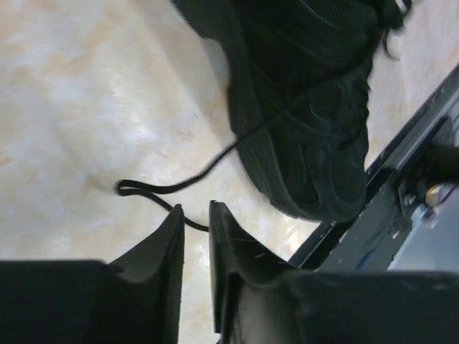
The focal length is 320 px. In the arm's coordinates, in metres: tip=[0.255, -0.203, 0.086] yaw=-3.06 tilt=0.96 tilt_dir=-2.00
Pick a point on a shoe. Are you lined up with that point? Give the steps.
Shoe: pixel (299, 41)
Where the gripper would land if lowered vertically: (136, 191)
Offset right in the picture ≈ 0.056 m
Offset up in the picture ≈ 0.086 m
Picture right, in the arm's axes = (cos(yaw), sin(yaw)) = (cos(-3.06), sin(-3.06)) = (-0.997, -0.082)
Picture up, in the arm's axes = (-sin(yaw), cos(yaw)) = (0.082, -0.997)
Move = offset right × picture right + offset up × picture up = 0.056 × (-0.997, -0.082) + 0.086 × (0.082, -0.997) = (-0.049, -0.090) m
Goal = tip + move = (0.255, -0.203) + (-0.049, -0.090) = (0.206, -0.293) m
Length of the move = √((-0.049)² + (-0.090)²) = 0.102 m
Lined up (within 0.02 m)? 0.102 ≥ 0.02, so no
